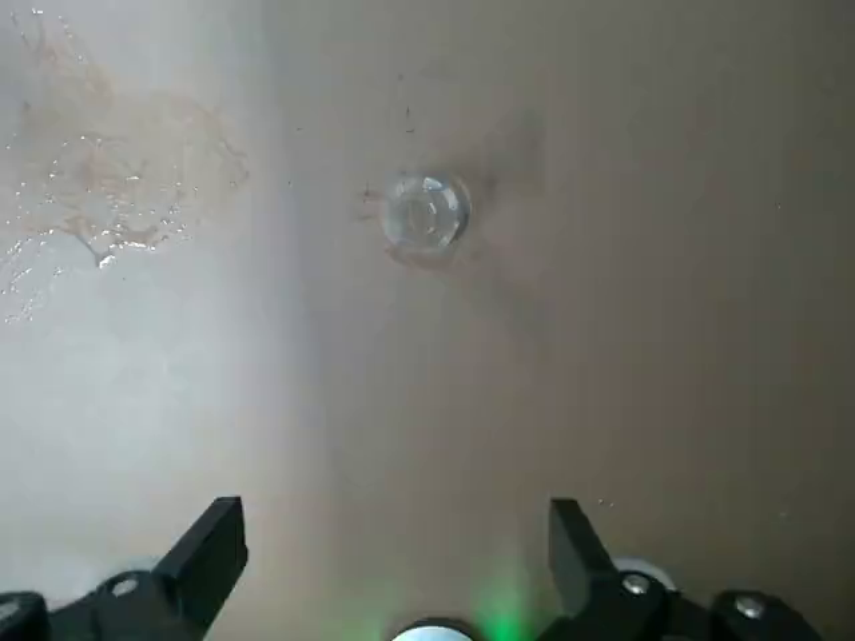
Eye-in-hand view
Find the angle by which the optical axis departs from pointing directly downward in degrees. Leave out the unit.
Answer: 12
